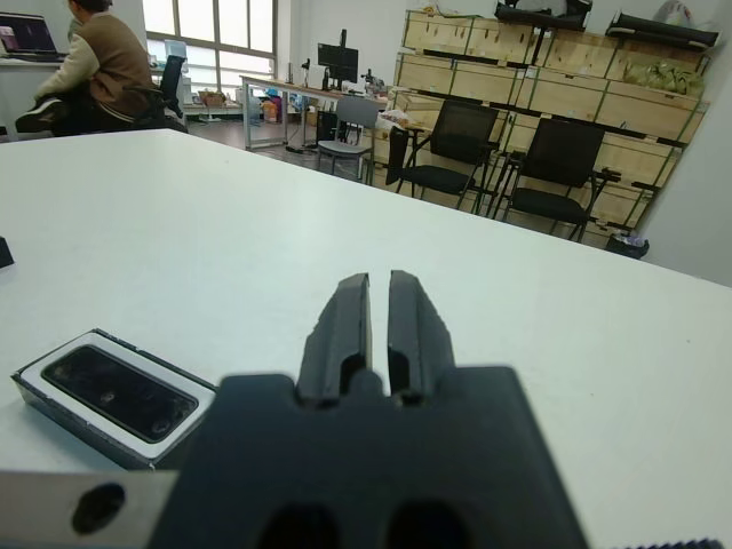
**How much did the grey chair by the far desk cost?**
Can't tell from a photo

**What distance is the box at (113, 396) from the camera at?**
17 cm

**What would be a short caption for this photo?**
Gripper over a white table in a workroom

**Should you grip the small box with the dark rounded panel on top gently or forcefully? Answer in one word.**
Gently

